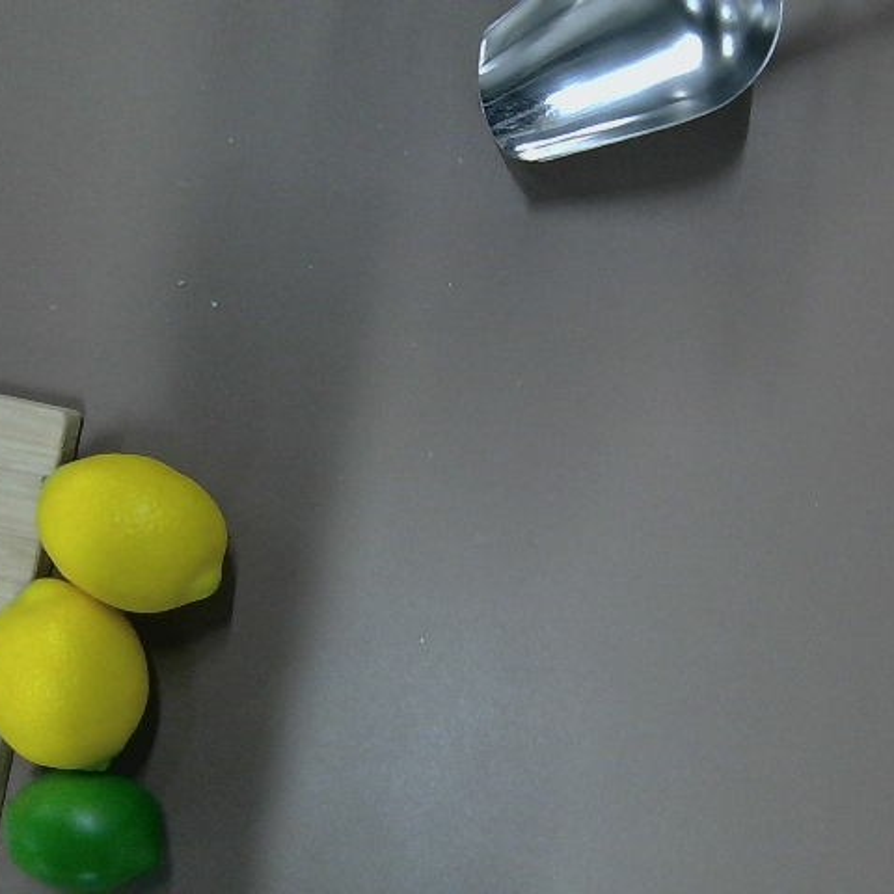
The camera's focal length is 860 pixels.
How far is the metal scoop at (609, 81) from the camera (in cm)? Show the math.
True span: about 13.2 cm
Edge pixels: (479, 81), (753, 81)
Apparent span = 753 - 479 = 274 px
Distance from the camera = focal length * true span / apparent span = 860 * 13.2 / 274 = 41.4 cm
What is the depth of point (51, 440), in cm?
41.5
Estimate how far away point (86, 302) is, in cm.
43.2
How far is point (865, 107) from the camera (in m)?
0.45
